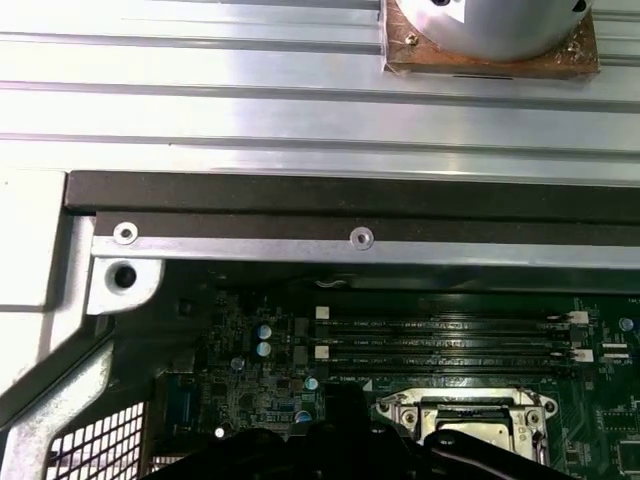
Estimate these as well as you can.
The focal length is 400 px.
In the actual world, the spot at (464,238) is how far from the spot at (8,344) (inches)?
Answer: 3.8
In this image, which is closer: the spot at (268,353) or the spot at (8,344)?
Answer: spot at (8,344)
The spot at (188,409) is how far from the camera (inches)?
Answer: 8.2
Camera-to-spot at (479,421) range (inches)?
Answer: 8.4
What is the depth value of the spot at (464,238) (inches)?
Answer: 3.4
